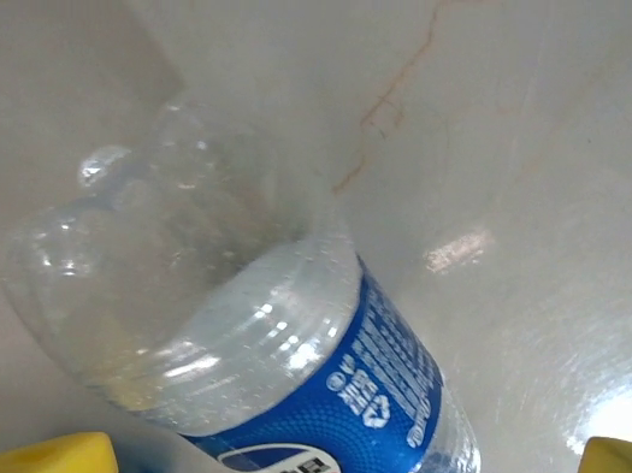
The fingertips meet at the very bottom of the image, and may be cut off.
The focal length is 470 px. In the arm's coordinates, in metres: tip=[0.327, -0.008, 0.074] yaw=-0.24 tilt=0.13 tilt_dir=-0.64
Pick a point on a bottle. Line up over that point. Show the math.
Bottle: at (306, 354)
Spot straight below the gripper: (349, 457)
Gap right in the image ≈ -0.008 m
Gap up in the image ≈ 0.024 m
Image right, in the arm's axes = (cos(yaw), sin(yaw)) = (cos(-0.24), sin(-0.24)) = (0.971, -0.238)
Image up, in the arm's axes = (-sin(yaw), cos(yaw)) = (0.238, 0.971)
Move = gap right × image right + gap up × image up = -0.008 × (0.971, -0.238) + 0.024 × (0.238, 0.971) = (-0.002, 0.025) m
New position = tip + move = (0.327, -0.008) + (-0.002, 0.025) = (0.325, 0.017) m
Length of the move = √((-0.002)² + 0.025²) = 0.025 m
Lined up to begin with (within 0.02 m)? 0.025 ≥ 0.02, so no
